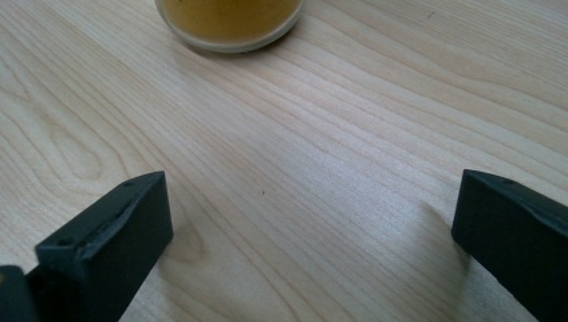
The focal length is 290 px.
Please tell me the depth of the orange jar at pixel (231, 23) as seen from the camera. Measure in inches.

4.2 in.

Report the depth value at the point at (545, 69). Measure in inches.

4.7 in.

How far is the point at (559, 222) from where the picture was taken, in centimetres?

Looks like 5.8 cm.

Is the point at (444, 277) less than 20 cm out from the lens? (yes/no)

Yes

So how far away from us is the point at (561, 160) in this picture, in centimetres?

Depth: 10.3 cm.

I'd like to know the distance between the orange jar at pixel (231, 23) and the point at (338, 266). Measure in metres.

It comes to 0.091 m.

